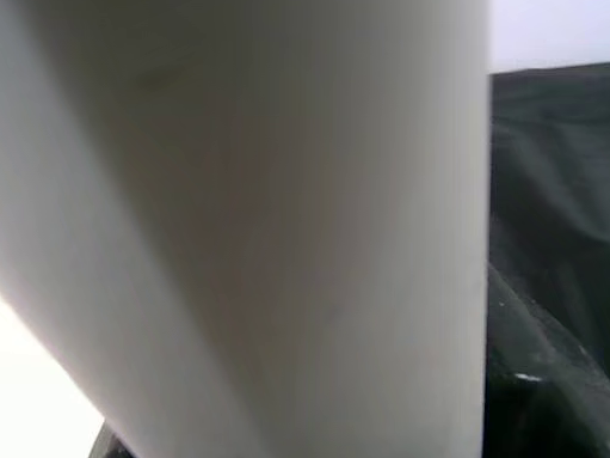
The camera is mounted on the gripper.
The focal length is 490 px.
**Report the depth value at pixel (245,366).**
Around 5.4 cm.

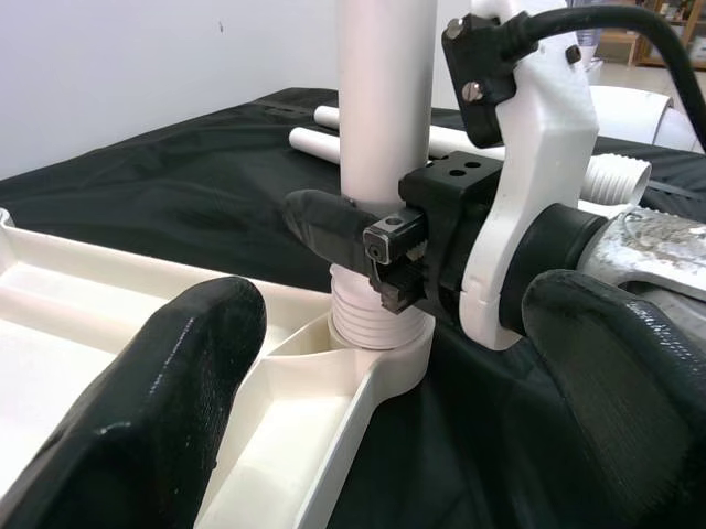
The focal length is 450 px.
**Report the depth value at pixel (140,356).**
Around 6.4 cm.

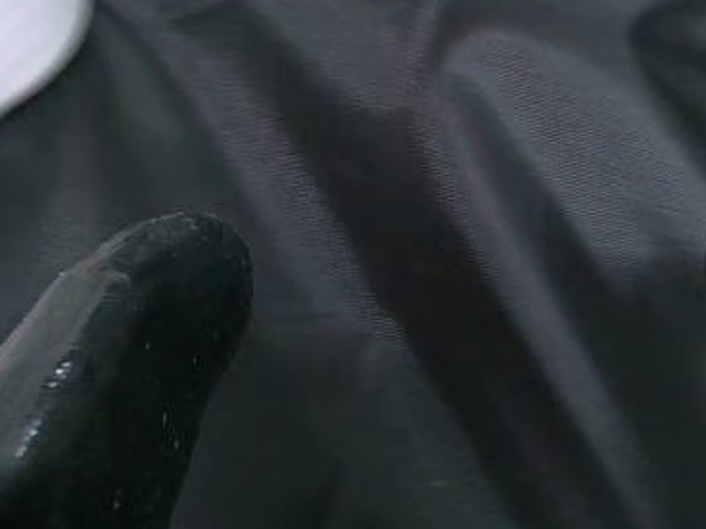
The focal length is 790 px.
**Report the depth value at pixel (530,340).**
Around 12.2 cm.

